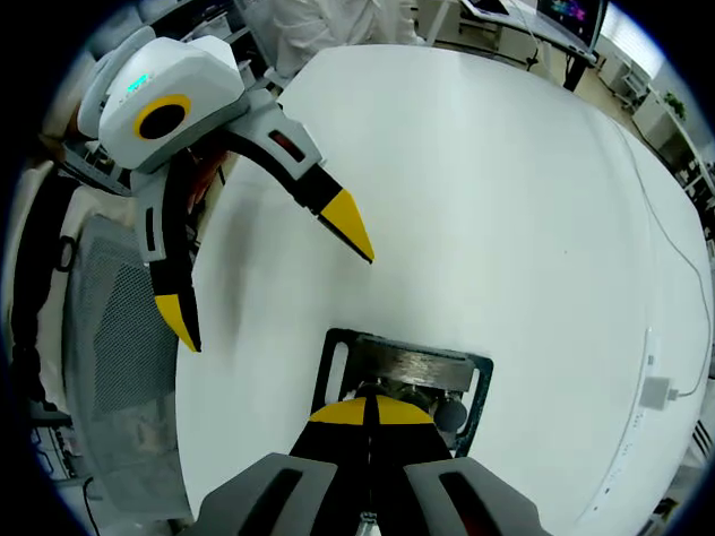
Prompt: How far is point (241, 288) from me, looking through this camera? Answer in a sentence.
Response: I'd say 21.5 cm.

Prompt: How far is point (523, 231) from me, looking through this camera? Answer in a sentence.
Response: I'd say 18.5 cm.

Prompt: How far is point (476, 320) from me, looking through this camera? Answer in a sentence.
Response: I'd say 17.4 cm.

Prompt: How far is point (264, 270) from me, looking through this camera? Answer in a sentence.
Response: I'd say 21.6 cm.

Prompt: How far is point (416, 223) from me, looking through this camera? Answer in a sentence.
Response: I'd say 20.3 cm.

Prompt: How far is point (497, 122) from me, looking through this camera? Answer in a sentence.
Response: I'd say 22.2 cm.

Prompt: what is distance of point (239, 463) to the camera
Answer in a sentence.
Response: Point (239, 463) sits about 16.9 cm away.

